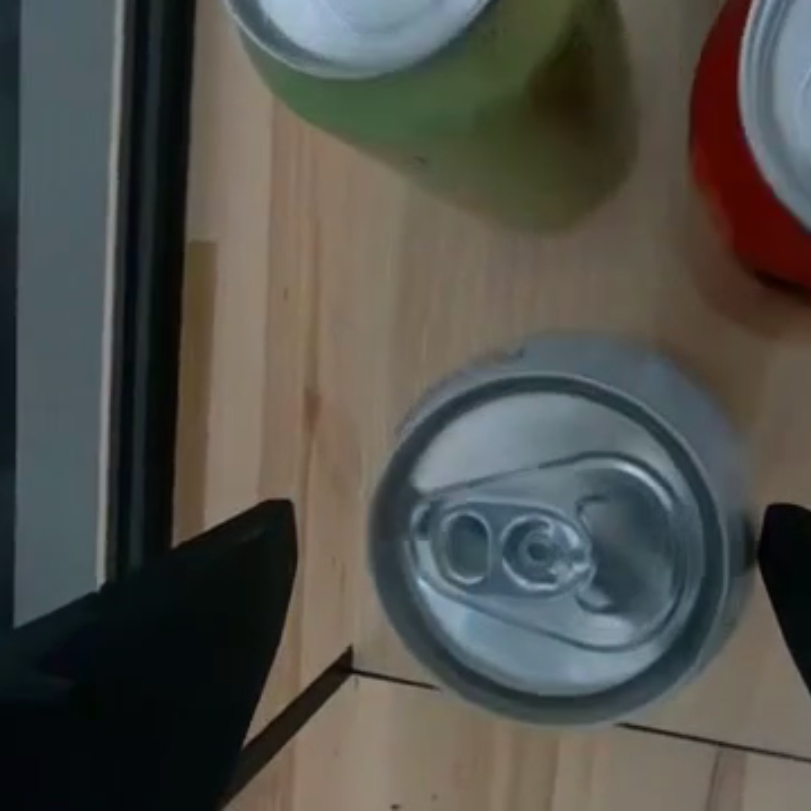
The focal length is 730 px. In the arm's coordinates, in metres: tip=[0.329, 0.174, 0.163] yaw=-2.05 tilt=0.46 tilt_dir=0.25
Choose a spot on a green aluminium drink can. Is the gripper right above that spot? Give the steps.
Green aluminium drink can: at (474, 88)
Spot straight below the gripper: (644, 462)
Gap right in the picture ≈ -0.010 m
Gap up in the picture ≈ 0.070 m
Picture right, in the arm's axes = (cos(yaw), sin(yaw)) = (cos(-2.05), sin(-2.05)) = (-0.461, -0.887)
Picture up, in the arm's axes = (-sin(yaw), cos(yaw)) = (0.887, -0.461)
Move = gap right × picture right + gap up × picture up = -0.010 × (-0.461, -0.887) + 0.070 × (0.887, -0.461) = (0.067, -0.023) m
Target = tip + move = (0.329, 0.174) + (0.067, -0.023) = (0.396, 0.151) m
Length of the move = √(0.067² + (-0.023)²) = 0.071 m
Lined up (within 0.02 m)? 0.071 ≥ 0.02, so no
